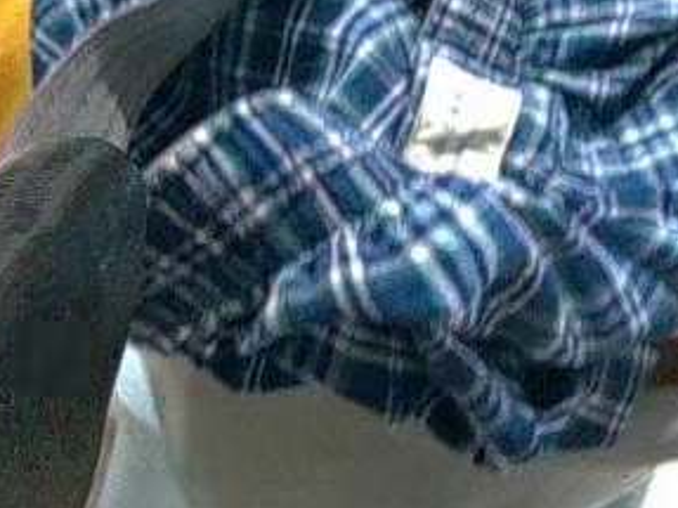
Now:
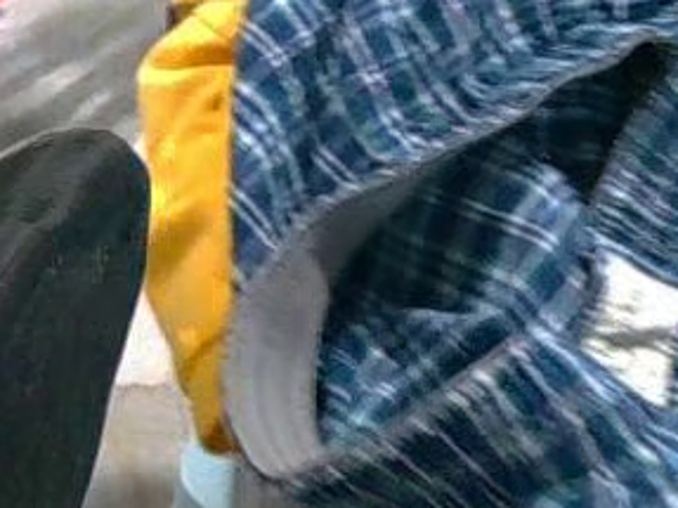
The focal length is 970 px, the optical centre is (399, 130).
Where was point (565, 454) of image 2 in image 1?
[301, 217]
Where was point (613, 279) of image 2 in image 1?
[434, 81]
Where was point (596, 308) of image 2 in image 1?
[418, 113]
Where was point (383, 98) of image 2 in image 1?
out of view
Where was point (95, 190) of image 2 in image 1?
on the gripper
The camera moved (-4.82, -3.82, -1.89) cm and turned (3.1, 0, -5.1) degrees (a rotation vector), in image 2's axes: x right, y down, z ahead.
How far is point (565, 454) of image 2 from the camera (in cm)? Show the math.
Same point in image 1: (301, 217)
Lens distortion: small
Without the rotation = (301, 217) rotated by (-3.1, 0, 5.1) degrees = (291, 261)
Parallax in x = 291 - 565 = -274 px
Pixels from centre = 291 - 399 = -108 px
Depth = (focal length * move right - pixels from centre * move ahead) / parallax = (970 * (-4.82) - (-108) * (-1.89)) / (-274) = (-4675.4 - 204.12) / (-274) = -4879.52 / (-274) = 17.8 cm
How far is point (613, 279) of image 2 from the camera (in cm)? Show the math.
Same point in image 1: (434, 81)
Lens distortion: small
Without the rotation = (434, 81) rotated by (-3.1, 0, 5.1) degrees = (436, 137)
Parallax in x = 436 - 613 = -177 px
Pixels from centre = 436 - 399 = 37 px
Depth = (focal length * move right - pixels from centre * move ahead) / parallax = (970 * (-4.82) - 37 * (-1.89)) / (-177) = (-4675.4 - (-69.93)) / (-177) = -4605.47 / (-177) = 26.0 cm
